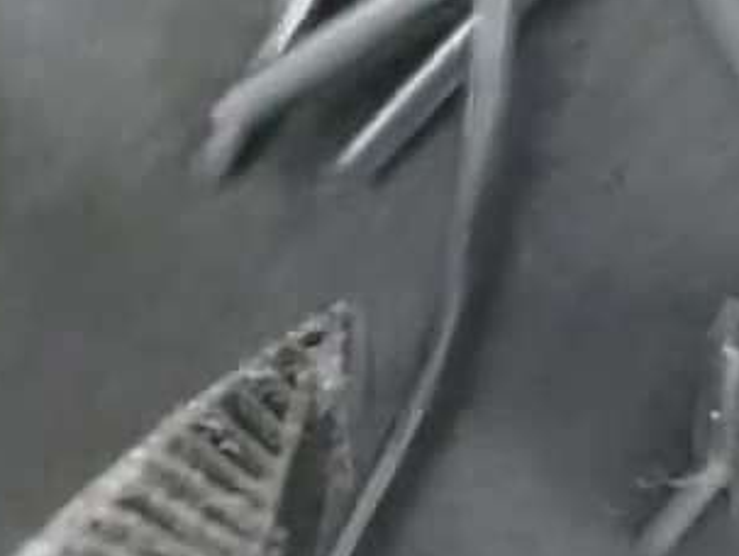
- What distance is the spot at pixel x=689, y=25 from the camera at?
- 119 millimeters
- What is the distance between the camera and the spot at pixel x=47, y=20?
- 135 millimeters
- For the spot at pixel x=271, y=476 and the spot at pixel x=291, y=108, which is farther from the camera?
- the spot at pixel x=291, y=108
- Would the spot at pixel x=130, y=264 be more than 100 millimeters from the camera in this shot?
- yes
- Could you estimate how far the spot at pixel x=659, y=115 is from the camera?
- 122 millimeters
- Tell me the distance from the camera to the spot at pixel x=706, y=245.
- 126 millimeters
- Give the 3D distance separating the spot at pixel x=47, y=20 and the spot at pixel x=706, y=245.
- 83 millimeters
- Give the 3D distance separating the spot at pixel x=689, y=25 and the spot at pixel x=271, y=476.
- 66 millimeters
